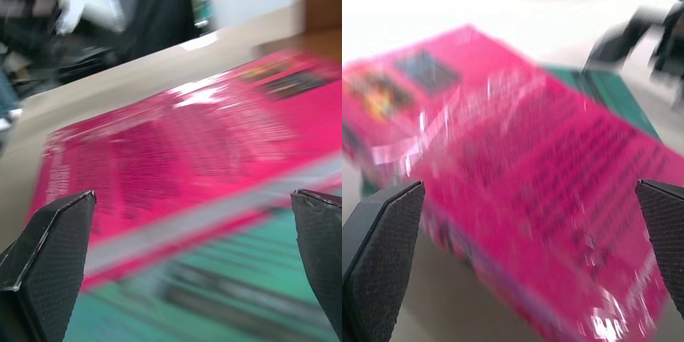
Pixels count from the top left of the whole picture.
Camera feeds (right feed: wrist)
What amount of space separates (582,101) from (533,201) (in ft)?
0.315

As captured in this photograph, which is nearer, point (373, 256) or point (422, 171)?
point (373, 256)

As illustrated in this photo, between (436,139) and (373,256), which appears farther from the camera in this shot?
(436,139)

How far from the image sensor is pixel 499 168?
0.163 m

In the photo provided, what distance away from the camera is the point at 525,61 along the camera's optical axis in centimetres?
22.9

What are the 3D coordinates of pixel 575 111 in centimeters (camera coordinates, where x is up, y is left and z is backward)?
(3.9, -4.1, -20.8)

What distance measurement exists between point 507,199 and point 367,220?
88 mm

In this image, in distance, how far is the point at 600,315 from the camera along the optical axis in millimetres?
123

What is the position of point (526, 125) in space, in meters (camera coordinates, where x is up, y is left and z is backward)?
(0.027, -0.008, -0.190)

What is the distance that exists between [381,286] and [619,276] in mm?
104

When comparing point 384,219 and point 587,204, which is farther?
point 587,204

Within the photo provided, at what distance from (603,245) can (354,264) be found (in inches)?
4.50

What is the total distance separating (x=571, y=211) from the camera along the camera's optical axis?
0.512 ft

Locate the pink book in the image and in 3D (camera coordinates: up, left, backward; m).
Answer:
(524, 191), at (-0.010, -0.006, -0.157)

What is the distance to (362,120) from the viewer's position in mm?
158

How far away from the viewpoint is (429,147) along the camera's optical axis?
159 mm

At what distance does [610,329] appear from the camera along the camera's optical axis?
0.393ft

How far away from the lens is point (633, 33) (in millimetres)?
290
